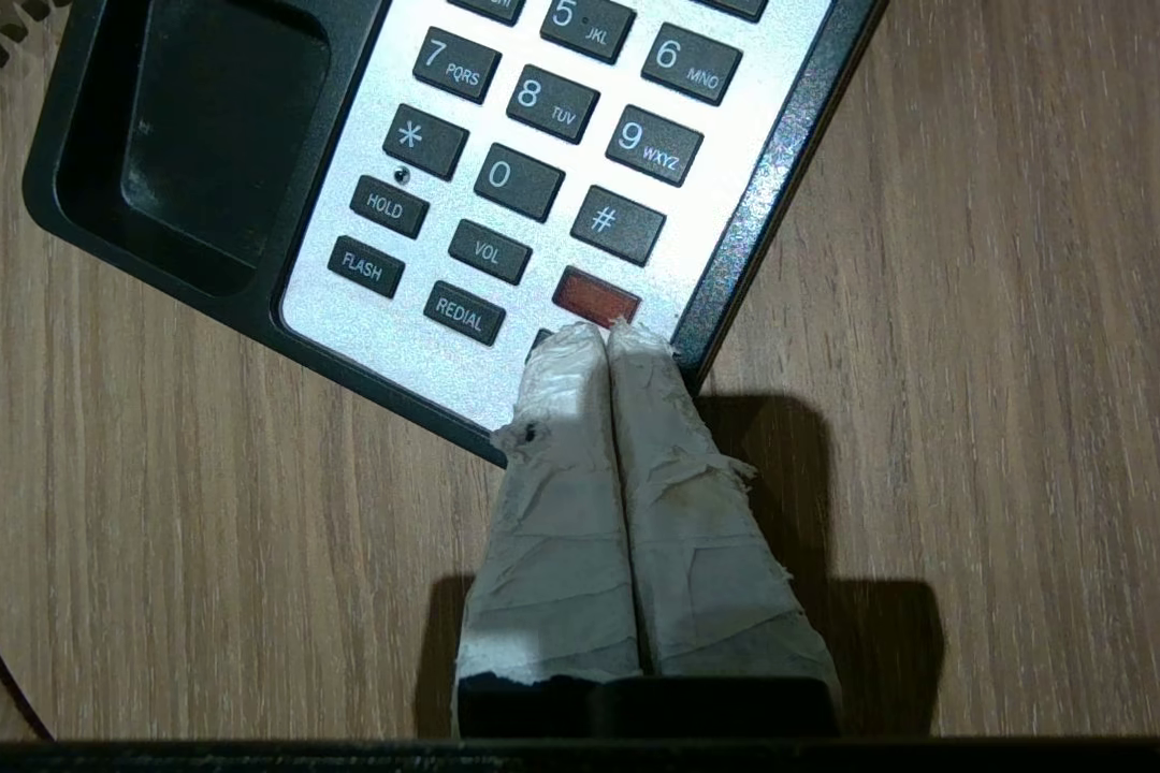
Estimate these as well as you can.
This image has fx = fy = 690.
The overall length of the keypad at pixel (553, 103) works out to 1.5 cm.
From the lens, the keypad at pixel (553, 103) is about 12.6 cm away.
